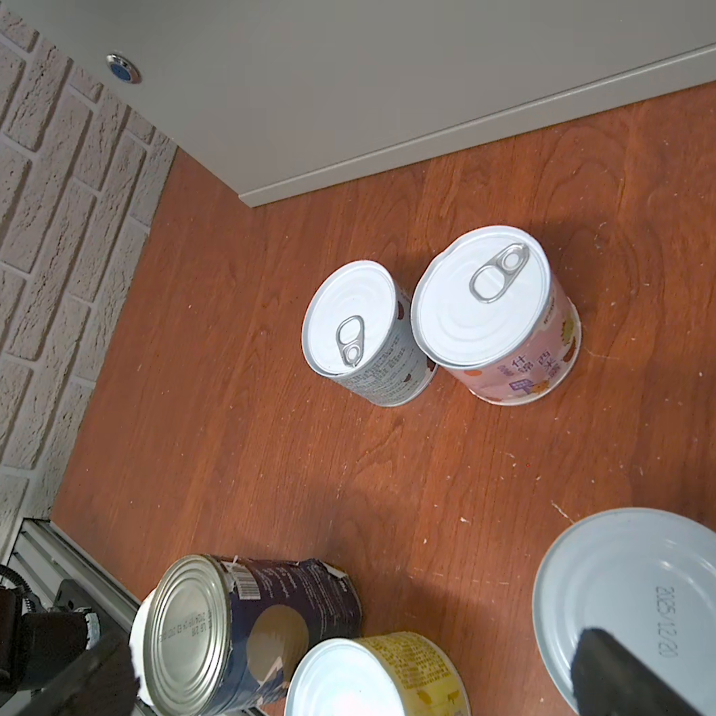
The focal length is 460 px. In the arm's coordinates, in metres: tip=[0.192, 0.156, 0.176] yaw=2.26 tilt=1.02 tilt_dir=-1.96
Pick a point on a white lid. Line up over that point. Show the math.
White lid: at (637, 568)
Spot straight below the gripper: (566, 617)
Error right in the image ~ 0.042 m
Error up in the image ~ 0.018 m
Image right, in the arm's axes = (cos(yaw), sin(yaw)) = (cos(2.26), sin(2.26)) = (-0.636, 0.772)
Image up, in the arm's axes = (-sin(yaw), cos(yaw)) = (-0.772, -0.636)
Move = error right * image right + error up * image up = 0.042 * (-0.636, 0.772) + 0.018 * (-0.772, -0.636) = (-0.041, 0.021) m
Target = tip + move = (0.192, 0.156) + (-0.041, 0.021) = (0.151, 0.177) m
Length of the move = sqrt((-0.041)**2 + 0.021**2) = 0.046 m
Lined up before the move (within 0.02 m)? 0.046 >= 0.02, so no
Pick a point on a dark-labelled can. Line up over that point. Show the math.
Dark-labelled can: at (231, 618)
Spot straight below the gripper: (566, 617)
Error right in the image ~ -0.124 m
Error up in the image ~ 0.001 m
Image right, in the arm's axes = (cos(yaw), sin(yaw)) = (cos(2.26), sin(2.26)) = (-0.636, 0.772)
Image up, in the arm's axes = (-sin(yaw), cos(yaw)) = (-0.772, -0.636)
Move = error right * image right + error up * image up = -0.124 * (-0.636, 0.772) + 0.001 * (-0.772, -0.636) = (0.078, -0.096) m
Target = tip + move = (0.192, 0.156) + (0.078, -0.096) = (0.270, 0.060) m
Length of the move = sqrt(0.078**2 + (-0.096)**2) = 0.124 m
Lined up before the move (within 0.02 m)? 0.124 >= 0.02, so no
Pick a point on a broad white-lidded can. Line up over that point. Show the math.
Broad white-lidded can: at (497, 325)
Spot straight below the gripper: (566, 617)
Error right in the image ~ 0.004 m
Error up in the image ~ 0.125 m
Image right, in the arm's axes = (cos(yaw), sin(yaw)) = (cos(2.26), sin(2.26)) = (-0.636, 0.772)
Image up, in the arm's axes = (-sin(yaw), cos(yaw)) = (-0.772, -0.636)
Move = error right * image right + error up * image up = 0.004 * (-0.636, 0.772) + 0.125 * (-0.772, -0.636) = (-0.099, -0.076) m
Target = tip + move = (0.192, 0.156) + (-0.099, -0.076) = (0.093, 0.080) m
Length of the move = sqrt((-0.099)**2 + (-0.076)**2) = 0.125 m
Lined up before the move (within 0.02 m)? 0.125 >= 0.02, so no
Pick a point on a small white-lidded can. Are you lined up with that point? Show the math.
Small white-lidded can: at (358, 336)
Spot straight below the gripper: (566, 617)
Error right in the image ~ -0.082 m
Error up in the image ~ 0.149 m
Image right, in the arm's axes = (cos(yaw), sin(yaw)) = (cos(2.26), sin(2.26)) = (-0.636, 0.772)
Image up, in the arm's axes = (-sin(yaw), cos(yaw)) = (-0.772, -0.636)
Move = error right * image right + error up * image up = -0.082 * (-0.636, 0.772) + 0.149 * (-0.772, -0.636) = (-0.063, -0.158) m
Target = tip + move = (0.192, 0.156) + (-0.063, -0.158) = (0.129, -0.002) m
Length of the move = sqrt((-0.063)**2 + (-0.158)**2) = 0.170 m
Lined up (within 0.02 m)? 0.170 >= 0.02, so no
